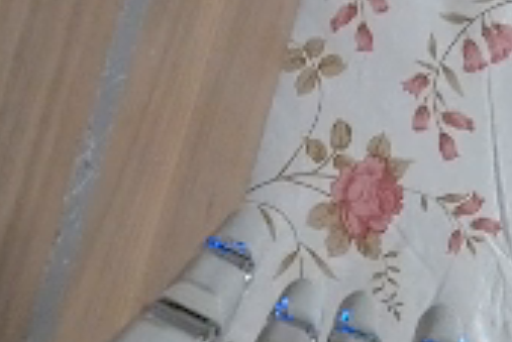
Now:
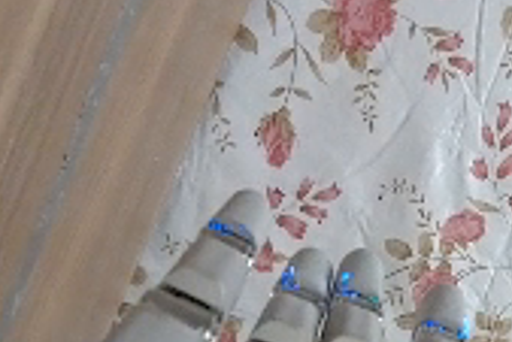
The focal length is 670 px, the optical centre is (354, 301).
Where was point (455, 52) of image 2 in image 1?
[477, 215]
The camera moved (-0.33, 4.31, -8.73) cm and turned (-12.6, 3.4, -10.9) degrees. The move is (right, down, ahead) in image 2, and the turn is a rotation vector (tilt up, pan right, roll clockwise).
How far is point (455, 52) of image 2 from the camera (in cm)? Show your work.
In image 1: (477, 215)
Lens distortion: small, but non-square pixels can throw off triangulation
Estimated depth ≈ 57.2 cm
